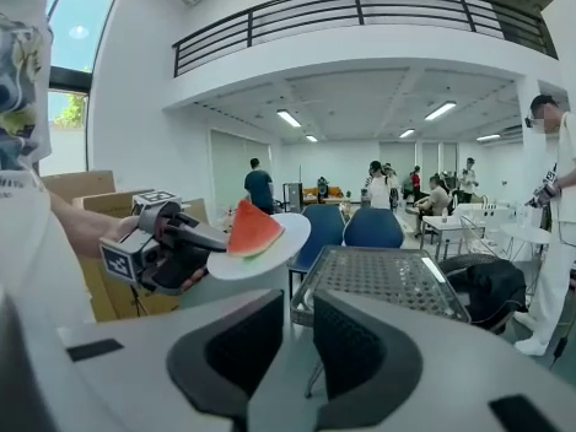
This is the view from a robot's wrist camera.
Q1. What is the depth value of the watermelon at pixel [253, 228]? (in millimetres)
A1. Roughly 234 millimetres

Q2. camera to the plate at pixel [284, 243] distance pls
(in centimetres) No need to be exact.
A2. Roughly 23 centimetres

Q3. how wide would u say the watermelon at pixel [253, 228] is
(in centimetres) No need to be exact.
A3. Roughly 6 centimetres

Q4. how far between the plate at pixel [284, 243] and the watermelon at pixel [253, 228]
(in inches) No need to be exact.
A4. Roughly 2 inches

